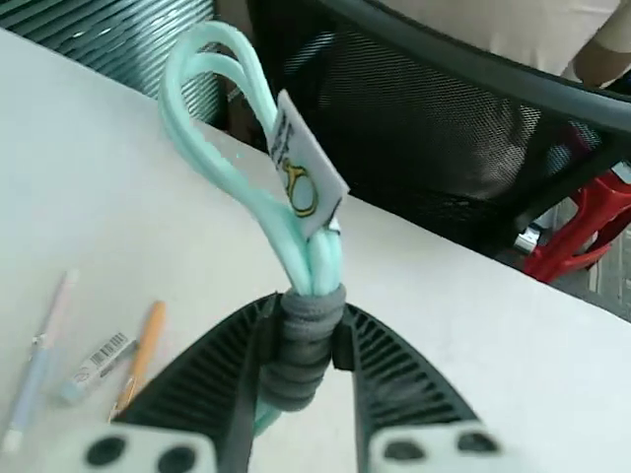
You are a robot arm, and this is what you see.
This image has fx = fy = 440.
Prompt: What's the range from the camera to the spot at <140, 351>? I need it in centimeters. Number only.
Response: 36.0

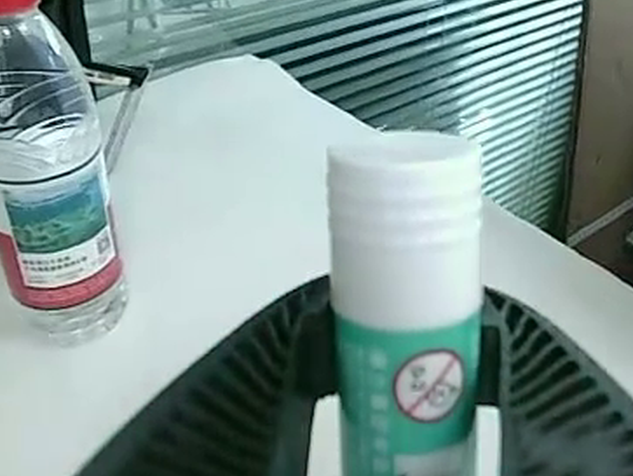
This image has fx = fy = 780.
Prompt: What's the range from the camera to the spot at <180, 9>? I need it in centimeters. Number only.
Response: 79.3

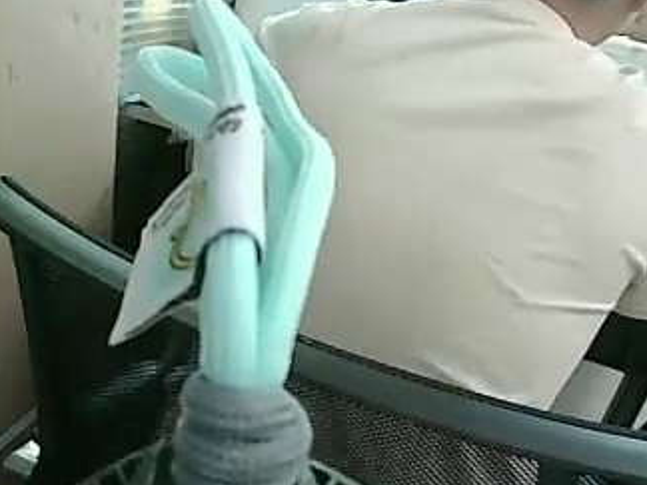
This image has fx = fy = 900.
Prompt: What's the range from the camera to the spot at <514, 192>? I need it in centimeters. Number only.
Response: 73.7

